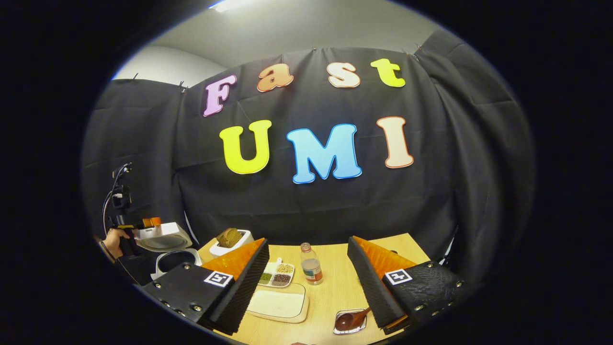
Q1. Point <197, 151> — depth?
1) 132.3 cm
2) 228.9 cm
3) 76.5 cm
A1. 3

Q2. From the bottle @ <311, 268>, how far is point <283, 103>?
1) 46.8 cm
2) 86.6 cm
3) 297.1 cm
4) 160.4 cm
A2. 2

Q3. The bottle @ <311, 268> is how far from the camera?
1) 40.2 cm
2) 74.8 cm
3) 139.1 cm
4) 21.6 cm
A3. 1

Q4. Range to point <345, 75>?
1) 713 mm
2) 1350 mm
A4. 1

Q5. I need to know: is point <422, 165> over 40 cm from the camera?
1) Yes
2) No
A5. 1

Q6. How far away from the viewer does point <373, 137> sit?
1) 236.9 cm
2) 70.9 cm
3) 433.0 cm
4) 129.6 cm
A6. 2

